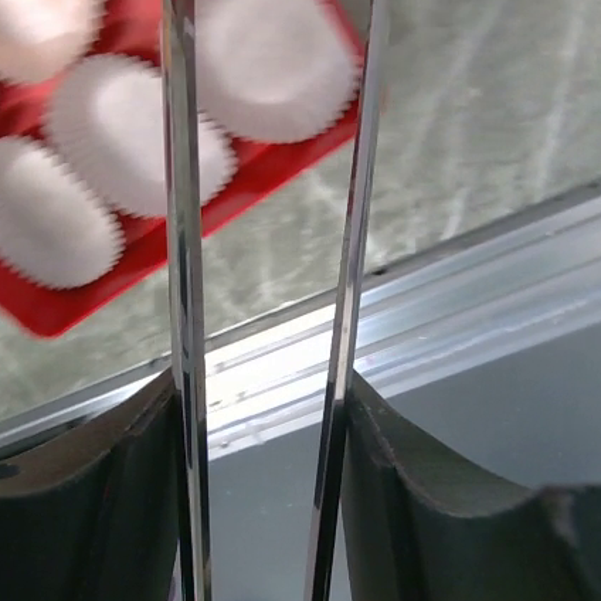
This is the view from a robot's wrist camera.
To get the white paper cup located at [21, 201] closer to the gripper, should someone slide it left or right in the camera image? right
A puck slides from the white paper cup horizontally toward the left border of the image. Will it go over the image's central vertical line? no
